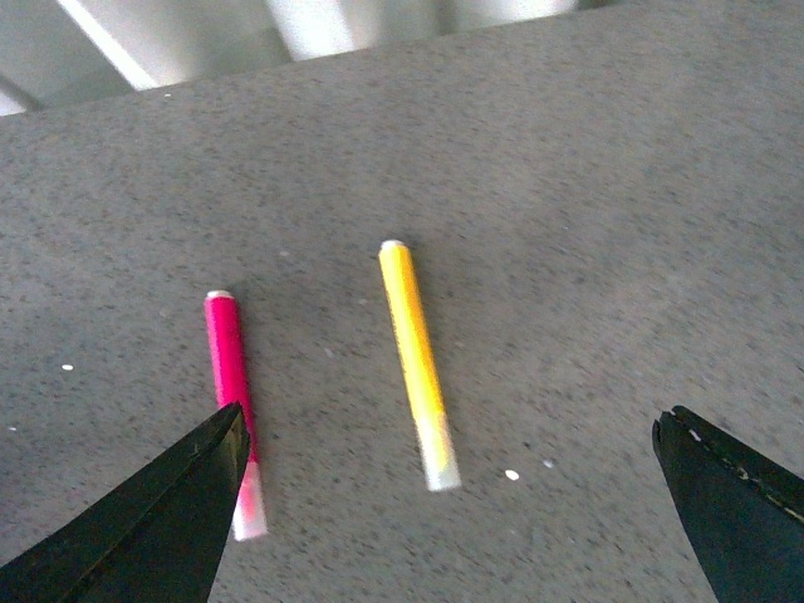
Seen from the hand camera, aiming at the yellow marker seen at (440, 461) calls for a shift down.
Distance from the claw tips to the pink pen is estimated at 8.5 inches.
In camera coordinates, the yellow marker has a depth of 9.7 inches.
